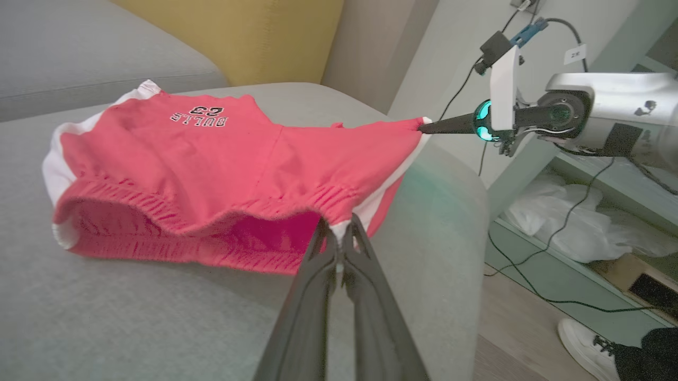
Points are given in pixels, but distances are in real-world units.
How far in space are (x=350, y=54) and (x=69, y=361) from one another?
84.9 cm

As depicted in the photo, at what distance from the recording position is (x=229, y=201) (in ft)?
0.58

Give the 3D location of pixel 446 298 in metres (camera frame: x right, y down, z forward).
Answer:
(0.110, 0.099, 0.263)

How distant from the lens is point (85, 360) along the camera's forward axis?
123 mm

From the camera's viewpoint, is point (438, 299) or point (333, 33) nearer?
point (438, 299)

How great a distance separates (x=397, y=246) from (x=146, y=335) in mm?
229

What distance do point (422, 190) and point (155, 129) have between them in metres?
0.34

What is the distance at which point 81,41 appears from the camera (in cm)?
41.6

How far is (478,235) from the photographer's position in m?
0.37

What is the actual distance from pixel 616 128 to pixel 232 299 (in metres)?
0.33

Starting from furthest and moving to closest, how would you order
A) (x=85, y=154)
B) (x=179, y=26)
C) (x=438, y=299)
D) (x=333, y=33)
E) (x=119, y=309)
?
1. (x=333, y=33)
2. (x=179, y=26)
3. (x=438, y=299)
4. (x=85, y=154)
5. (x=119, y=309)

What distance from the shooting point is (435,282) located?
0.899ft

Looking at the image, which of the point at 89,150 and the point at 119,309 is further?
the point at 89,150

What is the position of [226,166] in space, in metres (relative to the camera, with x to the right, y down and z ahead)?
(-0.092, -0.030, 0.211)

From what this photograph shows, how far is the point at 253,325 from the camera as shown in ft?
0.56

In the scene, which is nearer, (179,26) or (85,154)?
(85,154)

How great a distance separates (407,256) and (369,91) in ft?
2.17

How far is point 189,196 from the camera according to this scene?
0.568 ft

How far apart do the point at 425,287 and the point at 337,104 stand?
0.40 metres

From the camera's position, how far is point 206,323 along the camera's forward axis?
6.24 inches

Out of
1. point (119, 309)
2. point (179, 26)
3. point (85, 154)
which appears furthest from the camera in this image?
point (179, 26)

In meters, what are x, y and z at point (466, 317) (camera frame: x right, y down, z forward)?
(0.126, 0.114, 0.252)

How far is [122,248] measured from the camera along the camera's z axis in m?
0.16
